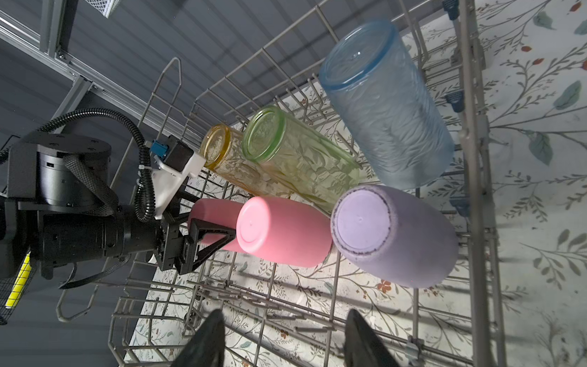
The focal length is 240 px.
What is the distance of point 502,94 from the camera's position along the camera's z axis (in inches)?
11.18

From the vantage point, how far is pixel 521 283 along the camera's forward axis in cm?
21.4

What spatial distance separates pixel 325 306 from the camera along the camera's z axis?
32.3 centimetres

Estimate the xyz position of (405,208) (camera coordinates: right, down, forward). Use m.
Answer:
(0.075, 0.016, 0.163)

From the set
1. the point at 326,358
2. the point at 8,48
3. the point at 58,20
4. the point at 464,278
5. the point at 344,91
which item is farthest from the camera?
the point at 8,48

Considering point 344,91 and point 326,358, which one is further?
point 326,358

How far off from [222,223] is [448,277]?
0.917ft

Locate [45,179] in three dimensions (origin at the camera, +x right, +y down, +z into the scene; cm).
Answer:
(-22.5, -0.3, 20.6)

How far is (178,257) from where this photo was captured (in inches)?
11.66

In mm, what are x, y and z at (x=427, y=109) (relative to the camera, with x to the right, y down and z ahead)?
(113, -59, 207)

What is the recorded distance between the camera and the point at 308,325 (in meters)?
0.327

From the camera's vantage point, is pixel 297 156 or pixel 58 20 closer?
pixel 297 156

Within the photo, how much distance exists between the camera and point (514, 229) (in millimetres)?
231

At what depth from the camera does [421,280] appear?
7.64 inches

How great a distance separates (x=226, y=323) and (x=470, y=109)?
463 mm

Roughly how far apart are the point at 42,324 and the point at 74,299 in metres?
0.072

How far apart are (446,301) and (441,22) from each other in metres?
0.380

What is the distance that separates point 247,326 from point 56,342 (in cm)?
59.4

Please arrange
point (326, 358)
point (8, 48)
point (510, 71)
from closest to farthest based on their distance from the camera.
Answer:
point (326, 358) < point (510, 71) < point (8, 48)

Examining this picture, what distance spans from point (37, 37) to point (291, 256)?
2.844 ft

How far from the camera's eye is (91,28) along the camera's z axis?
0.568m

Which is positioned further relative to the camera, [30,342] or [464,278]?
[30,342]

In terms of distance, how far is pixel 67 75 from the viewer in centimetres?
66.2
